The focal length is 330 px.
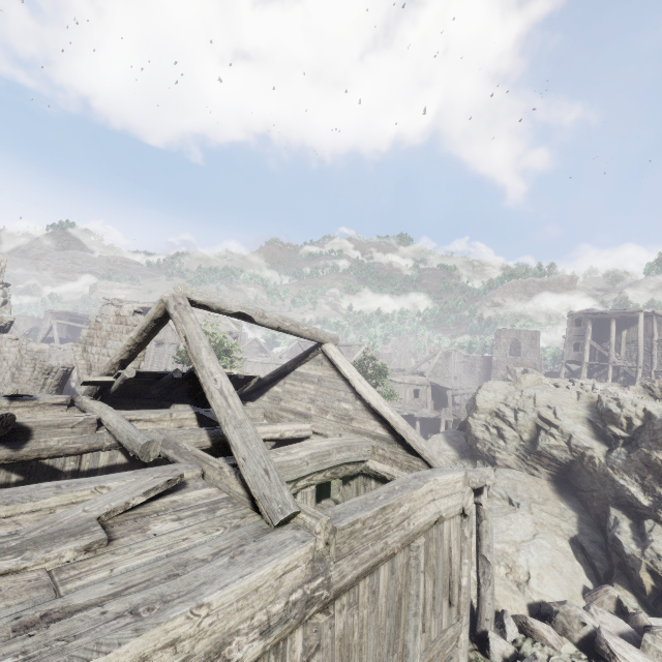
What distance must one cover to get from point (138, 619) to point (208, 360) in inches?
147

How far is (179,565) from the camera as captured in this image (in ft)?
10.3

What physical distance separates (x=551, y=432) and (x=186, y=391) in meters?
14.5

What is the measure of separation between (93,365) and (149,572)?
11624 mm

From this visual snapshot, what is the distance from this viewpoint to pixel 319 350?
10.5 metres

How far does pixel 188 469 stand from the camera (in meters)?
5.20

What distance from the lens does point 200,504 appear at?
437cm

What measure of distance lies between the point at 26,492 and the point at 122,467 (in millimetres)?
7595

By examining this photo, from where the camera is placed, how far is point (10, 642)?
2096 millimetres

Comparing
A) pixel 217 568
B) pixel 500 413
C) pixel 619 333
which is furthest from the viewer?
pixel 619 333

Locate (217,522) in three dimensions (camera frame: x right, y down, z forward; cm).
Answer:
(-136, 230, 397)

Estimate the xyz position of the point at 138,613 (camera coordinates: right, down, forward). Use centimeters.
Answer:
(-144, 211, 247)

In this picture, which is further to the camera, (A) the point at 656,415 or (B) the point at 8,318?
(B) the point at 8,318

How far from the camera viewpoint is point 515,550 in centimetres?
1062

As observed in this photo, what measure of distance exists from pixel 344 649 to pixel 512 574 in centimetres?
878

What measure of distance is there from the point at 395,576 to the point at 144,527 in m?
3.67

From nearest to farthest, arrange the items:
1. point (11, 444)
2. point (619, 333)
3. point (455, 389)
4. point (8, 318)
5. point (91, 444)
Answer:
point (11, 444) < point (91, 444) < point (8, 318) < point (455, 389) < point (619, 333)

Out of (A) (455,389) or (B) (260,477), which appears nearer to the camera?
(B) (260,477)

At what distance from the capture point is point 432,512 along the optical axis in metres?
5.90

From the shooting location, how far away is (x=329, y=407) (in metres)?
9.79

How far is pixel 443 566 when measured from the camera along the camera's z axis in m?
6.41

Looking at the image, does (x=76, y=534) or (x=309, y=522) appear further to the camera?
(x=309, y=522)

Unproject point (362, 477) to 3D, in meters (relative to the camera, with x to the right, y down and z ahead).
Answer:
(0.83, 3.84, 8.68)
